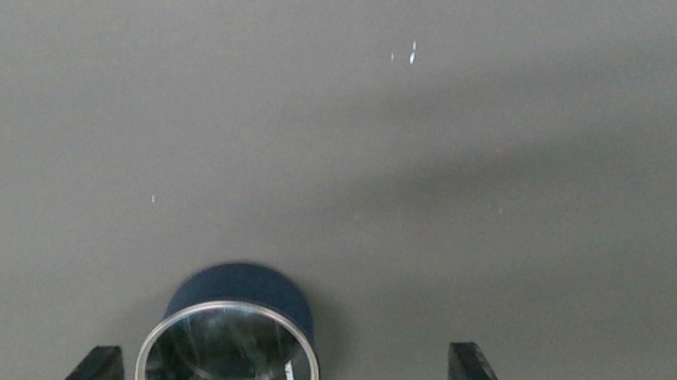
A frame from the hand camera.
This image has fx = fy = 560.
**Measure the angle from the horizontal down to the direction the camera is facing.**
69°.

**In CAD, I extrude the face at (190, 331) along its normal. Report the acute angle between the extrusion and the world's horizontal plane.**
71°.

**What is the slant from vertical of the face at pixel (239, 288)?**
4°.

